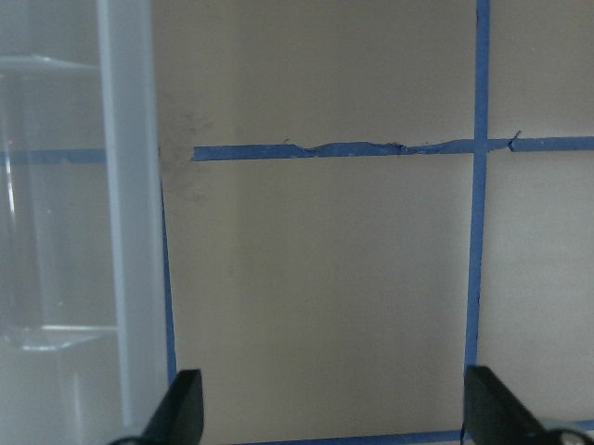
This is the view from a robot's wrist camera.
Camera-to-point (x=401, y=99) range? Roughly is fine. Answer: Judging by eye, point (x=401, y=99) is 31 centimetres from the camera.
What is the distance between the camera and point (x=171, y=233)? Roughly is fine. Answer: The camera depth at point (x=171, y=233) is 31 centimetres.
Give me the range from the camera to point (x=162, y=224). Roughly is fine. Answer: The range from the camera to point (x=162, y=224) is 31 centimetres.
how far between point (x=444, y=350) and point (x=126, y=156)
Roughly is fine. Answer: The actual distance between point (x=444, y=350) and point (x=126, y=156) is close to 28 centimetres.
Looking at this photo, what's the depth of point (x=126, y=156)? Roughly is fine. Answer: From the viewpoint of this photo, point (x=126, y=156) is 30 centimetres away.
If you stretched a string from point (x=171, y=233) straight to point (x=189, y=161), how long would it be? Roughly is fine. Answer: As the crow flies, point (x=171, y=233) to point (x=189, y=161) is 5 centimetres.
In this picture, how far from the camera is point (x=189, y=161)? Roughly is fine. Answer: Seen from the camera, point (x=189, y=161) lies at a depth of 31 centimetres.
